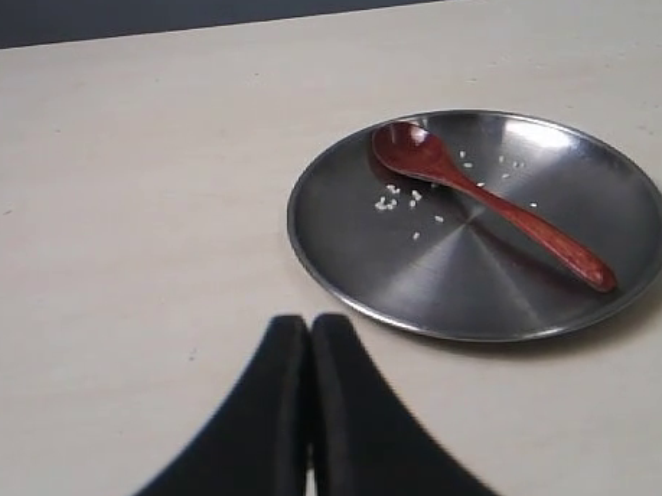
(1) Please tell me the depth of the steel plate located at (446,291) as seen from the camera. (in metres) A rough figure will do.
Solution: 0.36 m
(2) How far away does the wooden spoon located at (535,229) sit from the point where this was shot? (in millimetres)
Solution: 373 mm
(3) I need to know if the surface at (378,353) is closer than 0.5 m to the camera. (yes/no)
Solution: Yes
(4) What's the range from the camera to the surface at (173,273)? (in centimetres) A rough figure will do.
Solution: 39 cm
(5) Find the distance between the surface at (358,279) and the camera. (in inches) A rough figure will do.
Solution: 15 in
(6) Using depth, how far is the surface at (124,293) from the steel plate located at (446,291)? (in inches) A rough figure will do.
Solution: 7 in
